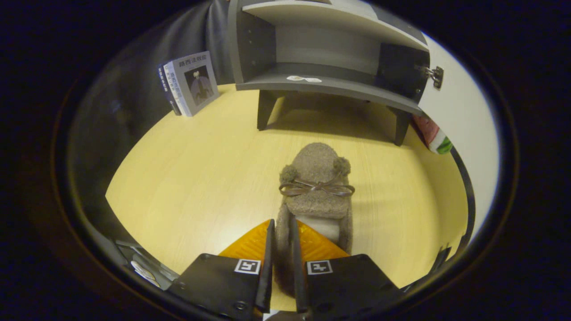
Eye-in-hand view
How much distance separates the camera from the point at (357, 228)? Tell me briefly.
Depth: 18.2 centimetres.
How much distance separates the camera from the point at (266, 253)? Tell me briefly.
Depth: 8.5 centimetres.
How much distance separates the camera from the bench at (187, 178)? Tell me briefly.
Depth: 22.5 centimetres.
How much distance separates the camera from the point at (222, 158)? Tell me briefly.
Depth: 25.5 centimetres.
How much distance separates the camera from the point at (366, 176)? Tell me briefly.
Depth: 23.7 centimetres.
